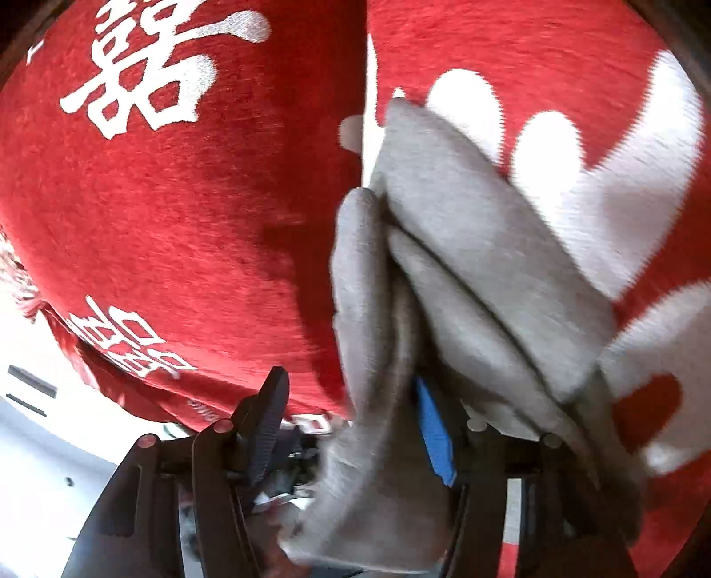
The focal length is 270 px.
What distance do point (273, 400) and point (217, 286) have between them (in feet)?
0.60

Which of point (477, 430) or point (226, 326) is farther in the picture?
point (226, 326)

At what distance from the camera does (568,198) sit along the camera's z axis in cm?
6.1

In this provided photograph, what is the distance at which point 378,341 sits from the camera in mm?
116

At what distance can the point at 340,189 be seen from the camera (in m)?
0.22

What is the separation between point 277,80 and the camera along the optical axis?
0.13 m

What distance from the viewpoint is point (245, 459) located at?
0.07 meters

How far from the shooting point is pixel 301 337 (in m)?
0.33

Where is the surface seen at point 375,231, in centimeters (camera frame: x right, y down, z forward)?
(1.1, -3.1, 11.7)

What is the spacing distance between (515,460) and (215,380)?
1.619 ft

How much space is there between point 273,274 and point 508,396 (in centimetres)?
21.6

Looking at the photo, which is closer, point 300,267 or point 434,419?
point 434,419

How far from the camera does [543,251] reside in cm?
7.3

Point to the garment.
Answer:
(467,275)

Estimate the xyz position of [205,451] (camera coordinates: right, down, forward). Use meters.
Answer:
(-0.042, 0.044, 0.064)

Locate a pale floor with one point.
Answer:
(53, 444)

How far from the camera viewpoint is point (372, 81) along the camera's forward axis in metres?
0.14

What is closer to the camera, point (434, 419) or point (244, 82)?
point (434, 419)
